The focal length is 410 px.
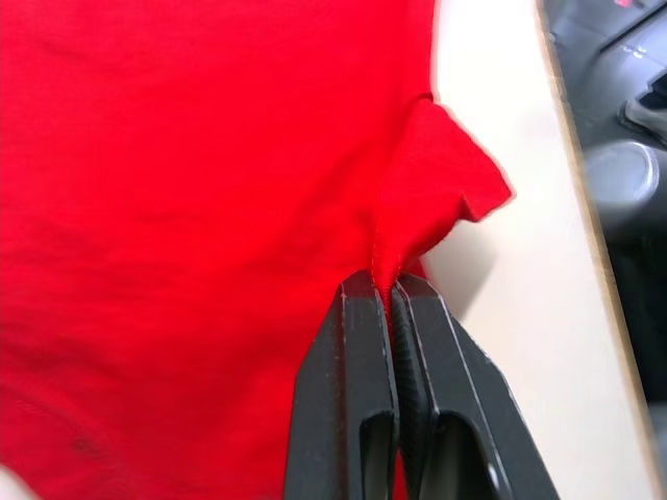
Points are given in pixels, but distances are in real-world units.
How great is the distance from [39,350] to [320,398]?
113 millimetres

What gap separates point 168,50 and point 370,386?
20.2 cm

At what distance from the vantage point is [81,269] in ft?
0.462

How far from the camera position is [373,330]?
68mm

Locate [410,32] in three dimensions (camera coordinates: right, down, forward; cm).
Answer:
(3.9, -11.0, 20.7)

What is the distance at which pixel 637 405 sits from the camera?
0.156m

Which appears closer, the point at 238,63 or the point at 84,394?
the point at 84,394

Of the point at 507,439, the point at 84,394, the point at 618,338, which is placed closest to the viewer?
the point at 507,439

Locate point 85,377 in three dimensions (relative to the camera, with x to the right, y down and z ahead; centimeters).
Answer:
(-7.5, 3.9, 12.3)

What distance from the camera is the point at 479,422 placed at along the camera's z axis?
0.057 m

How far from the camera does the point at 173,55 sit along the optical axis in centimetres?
19.8

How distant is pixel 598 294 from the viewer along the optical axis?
0.584 ft

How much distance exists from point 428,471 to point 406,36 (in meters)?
0.203

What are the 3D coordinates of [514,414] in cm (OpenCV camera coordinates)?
(2.6, 2.4, 5.9)

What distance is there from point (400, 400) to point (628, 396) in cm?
14.3

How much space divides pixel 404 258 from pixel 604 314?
0.135m

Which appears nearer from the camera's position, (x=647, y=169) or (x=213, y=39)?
(x=213, y=39)

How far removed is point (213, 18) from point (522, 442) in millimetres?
232

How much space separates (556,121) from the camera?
0.760 ft

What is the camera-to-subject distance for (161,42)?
0.202 m

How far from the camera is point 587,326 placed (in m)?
0.170

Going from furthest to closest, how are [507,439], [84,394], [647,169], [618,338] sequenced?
[647,169]
[618,338]
[84,394]
[507,439]
